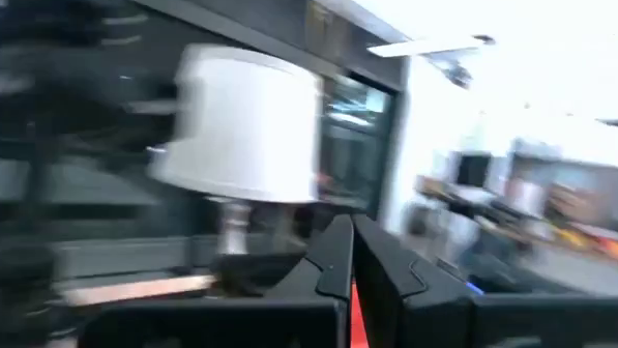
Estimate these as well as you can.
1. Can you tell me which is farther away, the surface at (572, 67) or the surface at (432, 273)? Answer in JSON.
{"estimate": "surface at (572, 67)"}
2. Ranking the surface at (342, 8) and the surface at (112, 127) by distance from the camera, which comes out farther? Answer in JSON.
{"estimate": "surface at (342, 8)"}
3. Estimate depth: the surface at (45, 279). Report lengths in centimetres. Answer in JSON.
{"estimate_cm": 51.0}
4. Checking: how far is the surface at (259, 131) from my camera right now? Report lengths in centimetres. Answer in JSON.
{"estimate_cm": 54.9}
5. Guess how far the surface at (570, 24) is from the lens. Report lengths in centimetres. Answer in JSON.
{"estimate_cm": 259.2}
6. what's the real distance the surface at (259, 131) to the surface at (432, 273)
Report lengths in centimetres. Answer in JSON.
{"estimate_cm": 50.1}
